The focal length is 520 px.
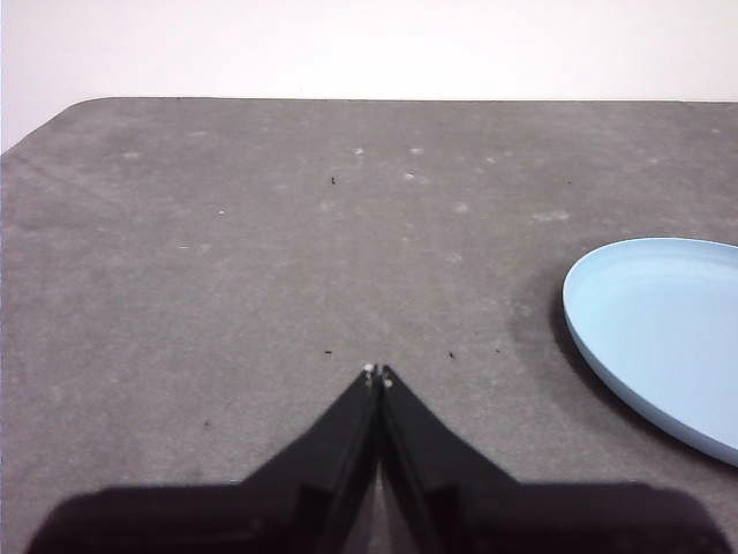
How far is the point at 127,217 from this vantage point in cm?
43.4

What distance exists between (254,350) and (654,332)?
0.806 ft

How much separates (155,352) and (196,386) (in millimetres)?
40

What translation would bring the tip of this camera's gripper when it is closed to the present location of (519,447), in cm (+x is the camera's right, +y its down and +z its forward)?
(7.0, 5.6, 12.6)

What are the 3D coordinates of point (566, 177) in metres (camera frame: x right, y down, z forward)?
(0.192, -0.103, 0.534)

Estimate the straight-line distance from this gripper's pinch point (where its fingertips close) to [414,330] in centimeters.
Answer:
19.7

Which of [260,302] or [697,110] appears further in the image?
[697,110]

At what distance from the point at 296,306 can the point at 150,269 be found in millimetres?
115

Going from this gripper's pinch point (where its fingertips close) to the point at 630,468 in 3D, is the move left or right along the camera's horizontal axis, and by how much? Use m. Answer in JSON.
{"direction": "right", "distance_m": 0.120}

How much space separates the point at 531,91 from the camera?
0.76 meters

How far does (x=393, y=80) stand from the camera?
73.3 centimetres

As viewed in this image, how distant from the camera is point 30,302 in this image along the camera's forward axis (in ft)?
1.11

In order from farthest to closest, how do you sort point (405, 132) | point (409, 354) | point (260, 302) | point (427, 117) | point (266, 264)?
point (427, 117) → point (405, 132) → point (266, 264) → point (260, 302) → point (409, 354)

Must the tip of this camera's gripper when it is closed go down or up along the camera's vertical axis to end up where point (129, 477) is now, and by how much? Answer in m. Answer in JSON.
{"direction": "down", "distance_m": 0.063}

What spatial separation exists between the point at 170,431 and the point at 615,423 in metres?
0.23

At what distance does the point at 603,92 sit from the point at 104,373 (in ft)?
2.46

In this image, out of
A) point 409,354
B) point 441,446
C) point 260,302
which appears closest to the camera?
point 441,446

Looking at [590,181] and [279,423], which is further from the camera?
[590,181]

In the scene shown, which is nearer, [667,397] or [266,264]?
[667,397]

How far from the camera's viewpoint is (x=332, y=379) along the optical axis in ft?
0.95

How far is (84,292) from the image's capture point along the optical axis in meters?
0.35

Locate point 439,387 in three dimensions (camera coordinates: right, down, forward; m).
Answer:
(0.034, 0.060, 0.289)

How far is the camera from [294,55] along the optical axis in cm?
70.6

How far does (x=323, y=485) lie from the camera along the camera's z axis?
7.7 centimetres

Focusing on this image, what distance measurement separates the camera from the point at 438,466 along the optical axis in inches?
3.27

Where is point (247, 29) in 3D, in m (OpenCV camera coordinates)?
(-0.170, -0.323, 0.684)

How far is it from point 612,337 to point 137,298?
11.92 inches
